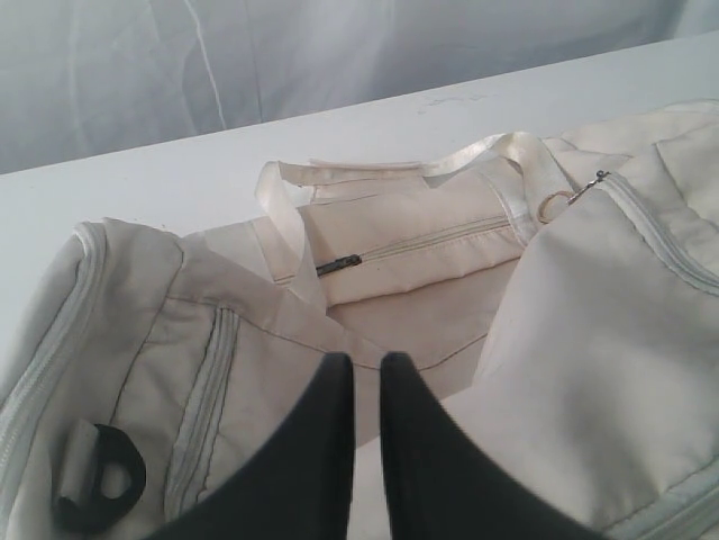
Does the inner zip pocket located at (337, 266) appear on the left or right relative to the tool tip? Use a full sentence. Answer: In the photo, the inner zip pocket located at (337, 266) is found to the left of the gripper.
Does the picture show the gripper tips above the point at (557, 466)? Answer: Yes.
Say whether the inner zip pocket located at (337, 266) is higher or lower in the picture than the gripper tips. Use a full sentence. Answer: The inner zip pocket located at (337, 266) is higher in the picture.
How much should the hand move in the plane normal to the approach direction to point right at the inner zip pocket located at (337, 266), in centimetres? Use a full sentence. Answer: The sideways and vertical offset from the gripper's axis to the inner zip pocket located at (337, 266) is 1.9 cm left and 9.8 cm down.
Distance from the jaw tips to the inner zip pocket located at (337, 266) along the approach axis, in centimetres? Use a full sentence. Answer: The remaining forward travel before the fingers are even with the inner zip pocket located at (337, 266) is 30.4 cm.
